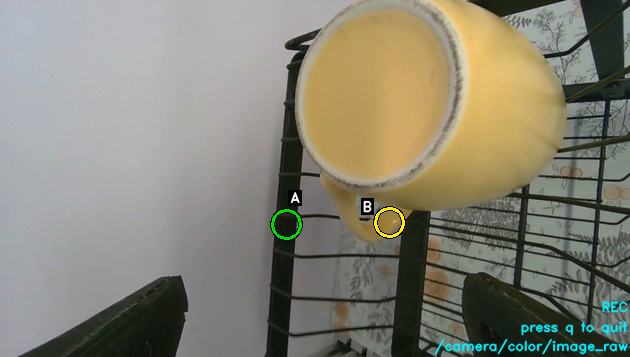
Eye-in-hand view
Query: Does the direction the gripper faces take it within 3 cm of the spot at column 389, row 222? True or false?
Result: False
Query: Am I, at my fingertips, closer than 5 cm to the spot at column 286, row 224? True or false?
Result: False
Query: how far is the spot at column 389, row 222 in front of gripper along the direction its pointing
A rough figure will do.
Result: Around 7 cm
